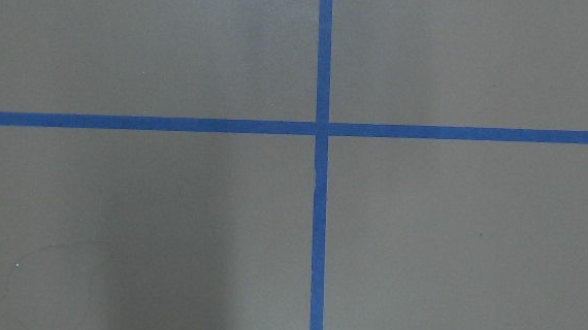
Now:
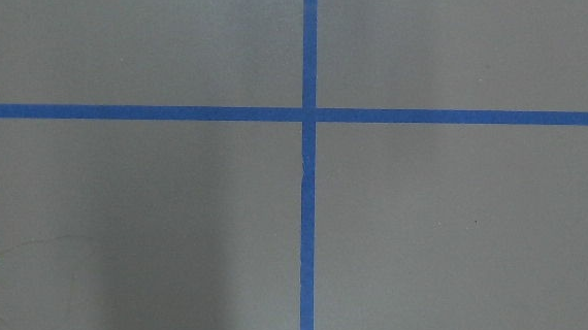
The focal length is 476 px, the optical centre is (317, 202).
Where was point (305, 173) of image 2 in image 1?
[317, 185]
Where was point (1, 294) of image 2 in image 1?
[19, 297]
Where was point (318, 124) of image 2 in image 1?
[330, 138]
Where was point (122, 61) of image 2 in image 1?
[143, 74]
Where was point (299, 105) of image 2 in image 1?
[312, 120]
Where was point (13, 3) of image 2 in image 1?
[39, 16]
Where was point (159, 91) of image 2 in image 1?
[178, 103]
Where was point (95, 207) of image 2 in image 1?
[113, 214]
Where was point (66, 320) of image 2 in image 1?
[82, 323]
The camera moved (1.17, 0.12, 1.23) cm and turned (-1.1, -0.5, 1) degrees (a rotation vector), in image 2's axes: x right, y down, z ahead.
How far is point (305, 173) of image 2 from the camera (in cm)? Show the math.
In image 1: (317, 185)
Lens distortion: small
Corrected for the turn = (317, 185) rotated by (1.1, 0.5, -1) degrees = (321, 176)
Parallax in x = 321 - 305 = 16 px
Pixels from centre = 321 - 317 = 4 px
Depth = (focal length × move right - pixels from centre × move ahead) / parallax = (476 × 1.17 - 4 × 1.23) / 16 = (556.92 - 4.92) / 16 = 552 / 16 = 34.5 cm
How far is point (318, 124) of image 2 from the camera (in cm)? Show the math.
In image 1: (330, 138)
Lens distortion: small
Corrected for the turn = (330, 138) rotated by (1.1, 0.5, -1) degrees = (333, 128)
Parallax in x = 333 - 318 = 15 px
Pixels from centre = 333 - 317 = 16 px
Depth = (focal length × move right - pixels from centre × move ahead) / parallax = (476 × 1.17 - 16 × 1.23) / 15 = (556.92 - 19.68) / 15 = 537.24 / 15 = 35.8 cm
